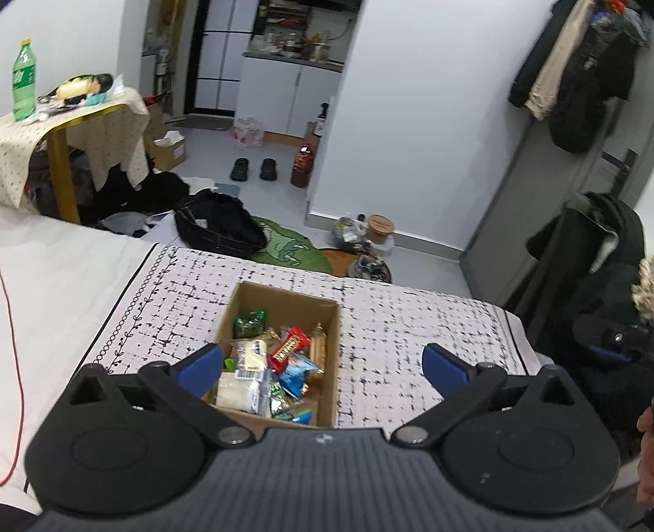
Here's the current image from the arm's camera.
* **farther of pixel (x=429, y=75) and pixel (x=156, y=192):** pixel (x=156, y=192)
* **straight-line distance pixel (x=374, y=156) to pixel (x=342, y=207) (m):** 0.3
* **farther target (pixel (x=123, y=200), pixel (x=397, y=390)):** pixel (x=123, y=200)
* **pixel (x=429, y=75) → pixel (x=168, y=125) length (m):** 2.4
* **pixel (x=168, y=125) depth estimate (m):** 2.4
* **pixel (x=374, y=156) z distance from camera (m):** 1.3
